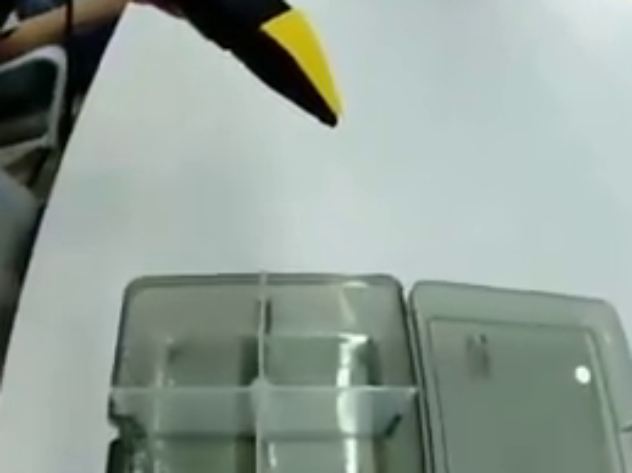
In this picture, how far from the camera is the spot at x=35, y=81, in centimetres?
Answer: Approx. 82.5 cm.
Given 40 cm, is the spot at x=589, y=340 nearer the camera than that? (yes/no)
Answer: Yes.
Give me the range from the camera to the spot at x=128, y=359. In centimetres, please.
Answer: Approx. 18.9 cm.
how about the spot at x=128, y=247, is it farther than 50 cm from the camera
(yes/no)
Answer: No.
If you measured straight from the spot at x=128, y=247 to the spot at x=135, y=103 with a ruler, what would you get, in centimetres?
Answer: Approx. 14.2 cm.
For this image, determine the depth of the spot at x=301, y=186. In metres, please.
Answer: Approx. 0.307 m.
